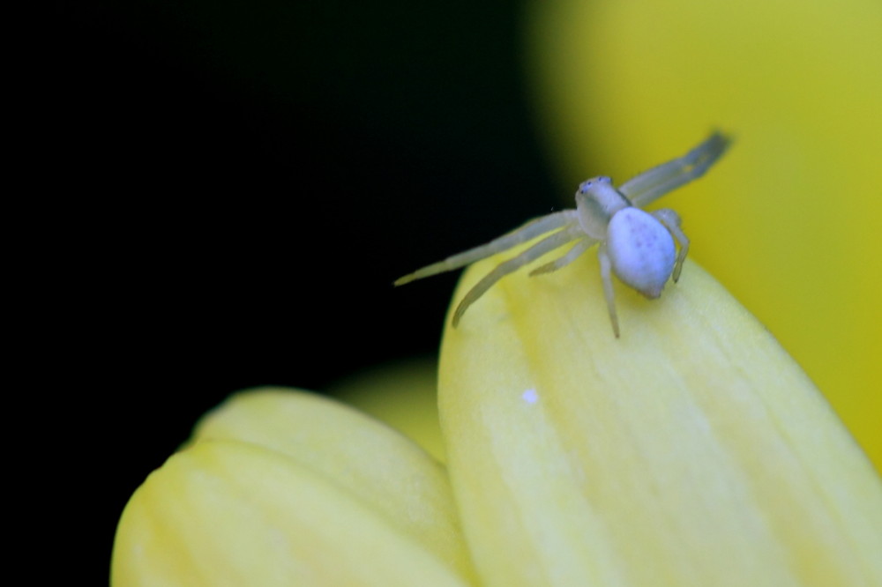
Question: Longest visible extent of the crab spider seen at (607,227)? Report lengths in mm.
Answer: ~14 mm

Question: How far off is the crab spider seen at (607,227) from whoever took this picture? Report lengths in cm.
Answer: ~5.2 cm

